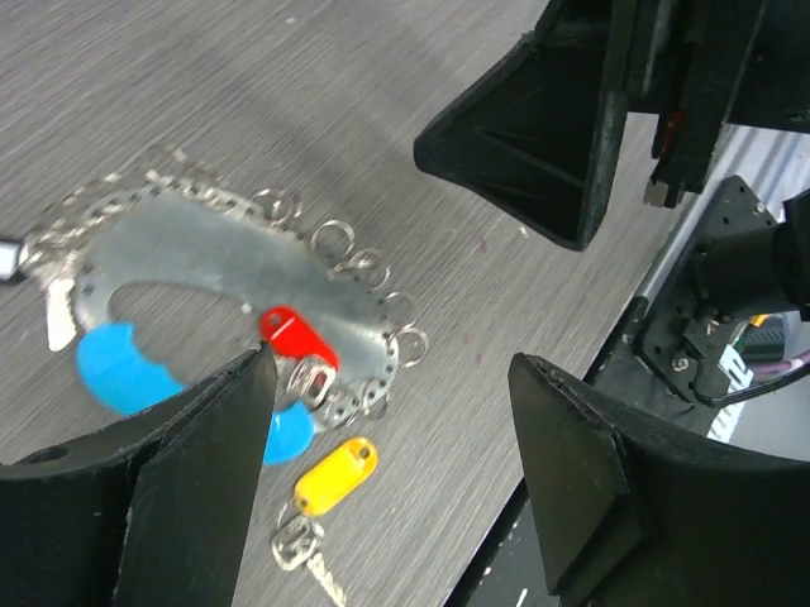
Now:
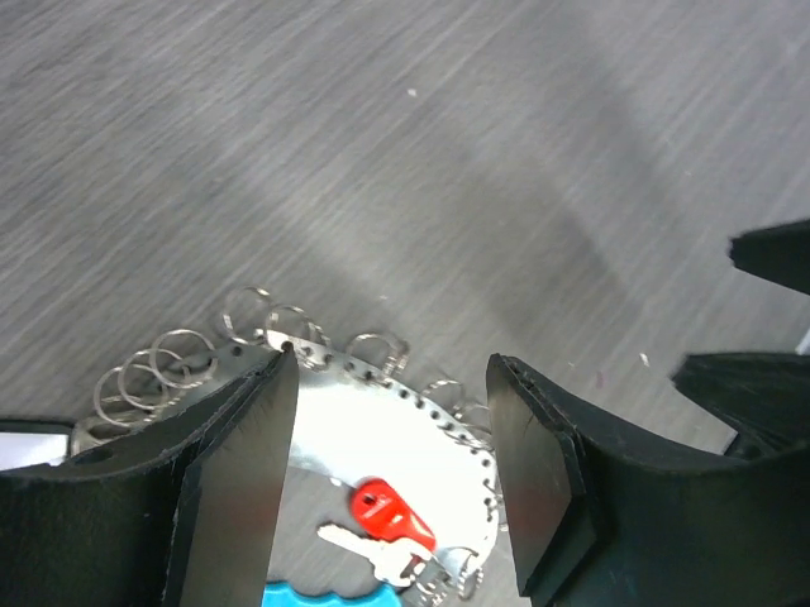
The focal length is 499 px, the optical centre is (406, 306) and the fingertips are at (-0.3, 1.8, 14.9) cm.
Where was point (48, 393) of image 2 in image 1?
[4, 218]
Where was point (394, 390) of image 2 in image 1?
[291, 234]
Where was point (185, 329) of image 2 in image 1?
[116, 176]
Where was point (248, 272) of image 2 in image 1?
[166, 139]
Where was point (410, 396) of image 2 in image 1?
[306, 240]
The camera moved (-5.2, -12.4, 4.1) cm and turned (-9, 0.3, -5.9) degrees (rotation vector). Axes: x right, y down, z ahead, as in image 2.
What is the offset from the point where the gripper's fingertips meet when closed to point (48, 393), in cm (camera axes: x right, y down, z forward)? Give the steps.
Same point in image 1: (4, 218)
Lens distortion: small
With the camera's turn undone = (4, 218) rotated by (9, -0.3, 5.9) degrees = (-4, 90)
Parallax in y = 90 - 393 = -303 px
Pixels from centre = 90 - 306 = -216 px
Depth = (focal length × move down - pixels from centre × move ahead) / parallax = (499 × (-12.4) - (-216) × 4.1) / (-303) = (-6187.6 - (-885.6)) / (-303) = -5302 / (-303) = 17.5 cm
Right of the camera ≈ -12.7 cm
Down from the camera ≈ 3.1 cm
From the fingertips = (right, down, depth) - fingertips = (-12.7, 3.1, 17.5) - (-0.3, 1.8, 14.9) = (-12.4, 1.3, 2.6) cm
Would the fingertips close on that exact spot? no
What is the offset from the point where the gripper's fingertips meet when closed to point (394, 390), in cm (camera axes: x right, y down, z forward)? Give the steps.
Same point in image 1: (291, 234)
Lens distortion: small
With the camera's turn undone = (291, 234) rotated by (9, -0.3, 5.9) degrees = (296, 139)
Parallax in y = 139 - 390 = -251 px
Pixels from centre = 139 - 306 = -167 px
Depth = (focal length × move down - pixels from centre × move ahead) / parallax = (499 × (-12.4) - (-167) × 4.1) / (-251) = (-6187.6 - (-684.7)) / (-251) = -5502.9 / (-251) = 21.9 cm
Right of the camera = (x - centre x) × depth / focal length = (394 - 406) × 21.9 / 499 = -0.5 cm
Down from the camera = (y - centre y) × depth / focal length = (390 - 306) × 21.9 / 499 = 3.7 cm
From the fingertips = (right, down, depth) - fingertips = (-0.5, 3.7, 21.9) - (-0.3, 1.8, 14.9) = (-0.2, 1.9, 7.0) cm
Would the fingertips close on that exact spot? no
